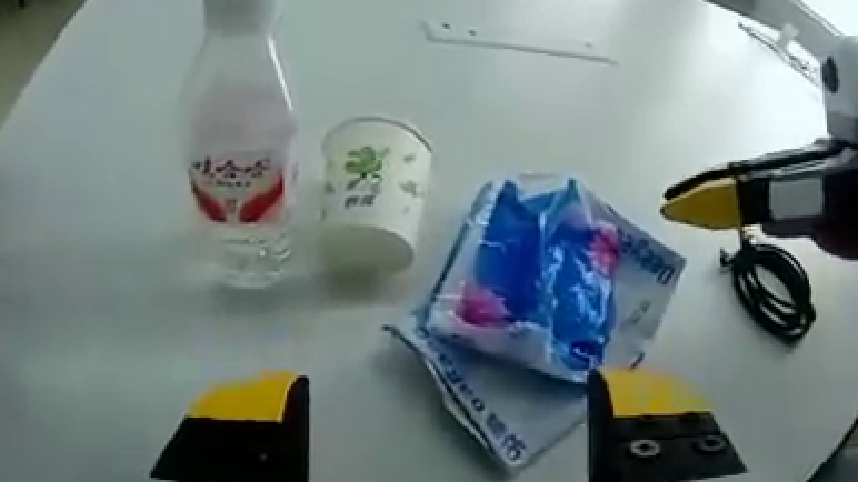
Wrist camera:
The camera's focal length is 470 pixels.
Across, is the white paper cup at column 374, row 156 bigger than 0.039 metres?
Yep
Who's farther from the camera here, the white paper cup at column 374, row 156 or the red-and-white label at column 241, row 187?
The white paper cup
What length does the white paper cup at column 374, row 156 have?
Around 0.092 metres
